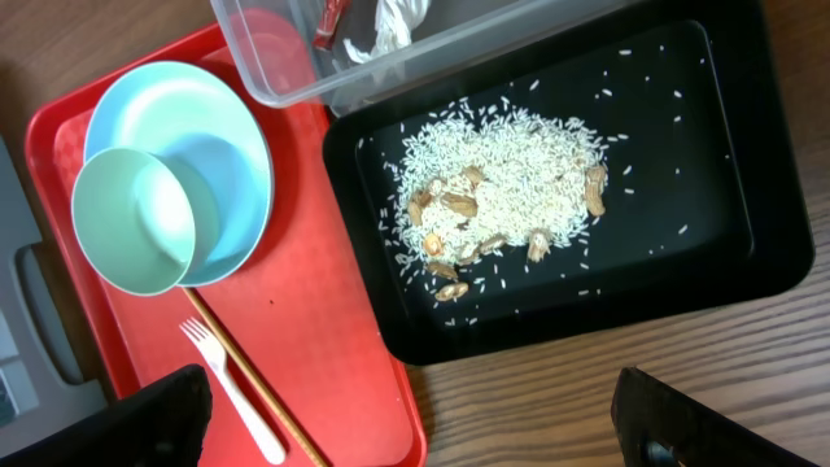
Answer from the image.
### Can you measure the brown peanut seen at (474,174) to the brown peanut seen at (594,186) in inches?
3.3 inches

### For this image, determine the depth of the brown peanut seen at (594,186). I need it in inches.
11.3 inches

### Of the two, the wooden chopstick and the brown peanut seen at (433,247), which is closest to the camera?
The brown peanut

